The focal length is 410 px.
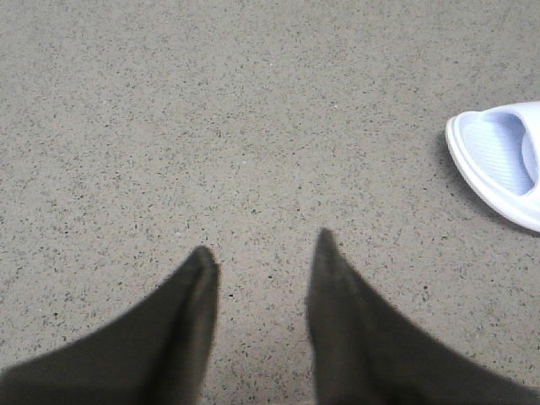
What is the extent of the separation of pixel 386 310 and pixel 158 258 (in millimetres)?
231

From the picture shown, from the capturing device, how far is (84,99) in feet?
1.238

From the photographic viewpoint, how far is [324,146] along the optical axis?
0.342 m

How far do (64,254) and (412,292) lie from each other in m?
0.241

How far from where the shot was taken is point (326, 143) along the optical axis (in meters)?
0.343

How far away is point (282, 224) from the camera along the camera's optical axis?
11.94 inches

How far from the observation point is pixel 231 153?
1.116ft

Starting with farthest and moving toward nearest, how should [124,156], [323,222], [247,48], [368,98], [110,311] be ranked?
[247,48] → [368,98] → [124,156] → [323,222] → [110,311]

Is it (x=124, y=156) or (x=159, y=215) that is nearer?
(x=159, y=215)

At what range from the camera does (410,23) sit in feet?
1.398

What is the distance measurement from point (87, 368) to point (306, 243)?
23.8 centimetres

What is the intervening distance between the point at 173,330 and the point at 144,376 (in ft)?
0.046

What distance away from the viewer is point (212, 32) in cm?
42.6

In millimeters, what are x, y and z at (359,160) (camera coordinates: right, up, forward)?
(72, 19, 333)

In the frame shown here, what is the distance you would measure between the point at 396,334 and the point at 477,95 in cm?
34.9

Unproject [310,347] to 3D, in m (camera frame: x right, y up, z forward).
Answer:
(0.025, -0.101, 0.257)

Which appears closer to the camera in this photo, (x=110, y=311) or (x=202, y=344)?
(x=202, y=344)

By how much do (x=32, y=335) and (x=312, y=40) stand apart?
1.121 ft

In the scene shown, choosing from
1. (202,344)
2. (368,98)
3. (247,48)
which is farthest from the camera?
(247,48)

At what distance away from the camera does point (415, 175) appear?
32.4 centimetres

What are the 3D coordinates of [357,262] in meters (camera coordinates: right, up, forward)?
(0.060, -0.055, 0.286)

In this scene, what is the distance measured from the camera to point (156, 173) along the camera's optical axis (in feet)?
1.086

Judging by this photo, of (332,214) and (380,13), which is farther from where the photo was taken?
(380,13)
